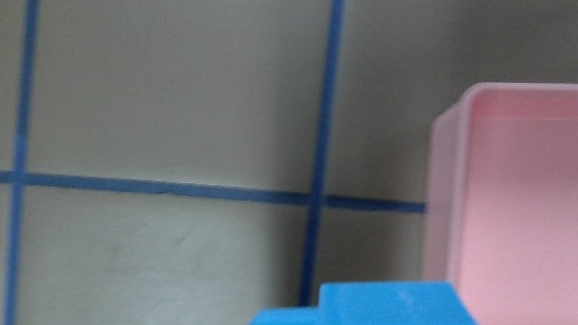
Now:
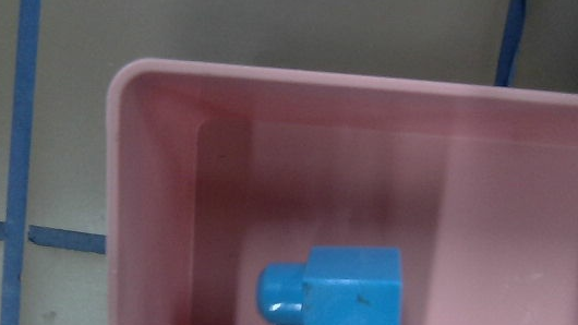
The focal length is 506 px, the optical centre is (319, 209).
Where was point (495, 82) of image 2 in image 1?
out of view
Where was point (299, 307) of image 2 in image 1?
moved
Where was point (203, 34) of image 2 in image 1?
[432, 63]
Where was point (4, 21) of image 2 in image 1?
[307, 64]
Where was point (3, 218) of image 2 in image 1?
[306, 191]
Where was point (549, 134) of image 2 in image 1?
out of view
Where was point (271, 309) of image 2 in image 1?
moved
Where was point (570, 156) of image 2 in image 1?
out of view
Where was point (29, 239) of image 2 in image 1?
[323, 204]
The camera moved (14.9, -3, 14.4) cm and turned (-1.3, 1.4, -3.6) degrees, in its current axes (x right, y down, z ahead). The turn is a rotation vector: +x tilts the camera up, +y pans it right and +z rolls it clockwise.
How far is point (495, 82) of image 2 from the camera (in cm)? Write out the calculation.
Same point in image 1: out of view, so can't triangulate
Depth by eye ≈ 27.5 cm
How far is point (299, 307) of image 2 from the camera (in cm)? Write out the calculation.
Same point in image 1: it moved, so can't triangulate
Depth by eye ≈ 23.7 cm
